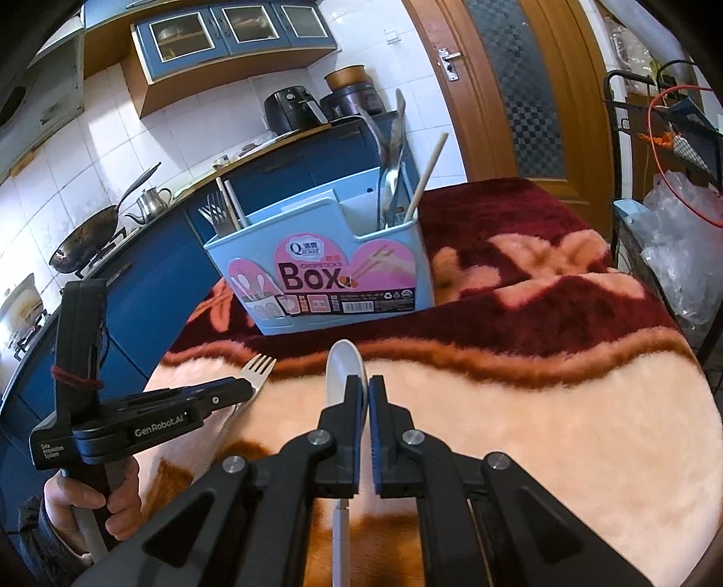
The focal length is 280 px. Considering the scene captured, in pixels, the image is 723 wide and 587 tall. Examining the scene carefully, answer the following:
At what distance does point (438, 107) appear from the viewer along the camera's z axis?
3.641ft

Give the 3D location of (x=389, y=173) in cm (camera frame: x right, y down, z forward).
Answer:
(2.1, -11.1, 19.8)

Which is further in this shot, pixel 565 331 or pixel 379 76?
pixel 379 76

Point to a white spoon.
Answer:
(344, 368)

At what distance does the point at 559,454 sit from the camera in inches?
3.99

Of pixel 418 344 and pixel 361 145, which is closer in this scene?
pixel 418 344

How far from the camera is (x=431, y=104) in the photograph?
1.12 meters

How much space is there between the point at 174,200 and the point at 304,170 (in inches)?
23.87

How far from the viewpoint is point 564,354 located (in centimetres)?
14.2

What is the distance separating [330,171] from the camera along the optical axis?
0.98 metres

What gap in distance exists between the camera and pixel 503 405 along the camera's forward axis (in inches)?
5.42

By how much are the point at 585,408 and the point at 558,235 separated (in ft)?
0.66

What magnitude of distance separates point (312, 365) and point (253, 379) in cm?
5.9

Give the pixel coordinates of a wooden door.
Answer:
(533, 90)

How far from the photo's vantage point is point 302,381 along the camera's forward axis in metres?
0.21

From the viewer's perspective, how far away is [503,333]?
175 mm

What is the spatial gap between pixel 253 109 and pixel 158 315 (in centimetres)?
120.1

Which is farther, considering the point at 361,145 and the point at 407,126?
the point at 407,126

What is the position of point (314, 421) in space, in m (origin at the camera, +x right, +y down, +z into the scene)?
(-0.033, 0.074, 0.177)
